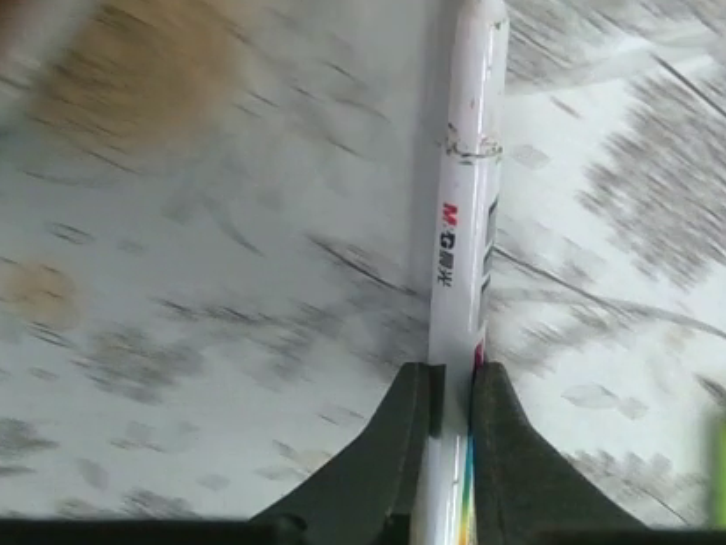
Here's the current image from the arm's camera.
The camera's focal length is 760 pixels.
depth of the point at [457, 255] It's roughly 13 cm from the lens.
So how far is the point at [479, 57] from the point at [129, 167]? Straight line: 6 cm.
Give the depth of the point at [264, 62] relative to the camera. Somewhere near 13 cm.
